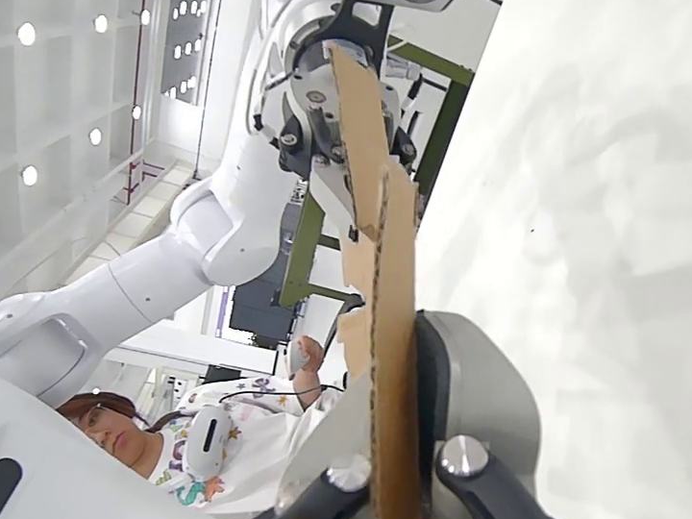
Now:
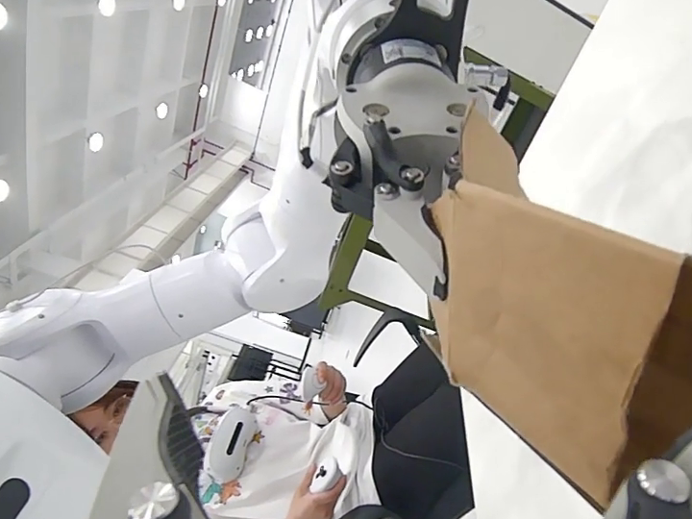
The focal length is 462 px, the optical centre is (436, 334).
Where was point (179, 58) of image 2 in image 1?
[107, 81]
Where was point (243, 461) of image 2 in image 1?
[222, 458]
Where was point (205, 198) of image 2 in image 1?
[151, 221]
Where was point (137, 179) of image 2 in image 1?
[78, 209]
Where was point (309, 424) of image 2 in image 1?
[285, 415]
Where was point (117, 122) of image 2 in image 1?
[50, 153]
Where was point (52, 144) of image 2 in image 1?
out of view
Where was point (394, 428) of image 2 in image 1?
hidden
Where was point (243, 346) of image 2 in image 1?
[209, 367]
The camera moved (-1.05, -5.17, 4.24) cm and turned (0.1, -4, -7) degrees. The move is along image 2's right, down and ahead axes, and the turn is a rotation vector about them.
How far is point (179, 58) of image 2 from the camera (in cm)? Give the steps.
In image 1: (107, 81)
Lens distortion: too large to triangulate
Depth by eye ≈ 548.0 cm
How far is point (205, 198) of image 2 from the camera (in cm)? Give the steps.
In image 1: (151, 221)
Lens distortion: small
With the camera's turn undone = (151, 221) rotated by (-0.1, 4, 7) degrees = (209, 195)
Shift in x = 209 - 205 = 4 px, too small to triangulate
Depth by eye ≈ 599.5 cm
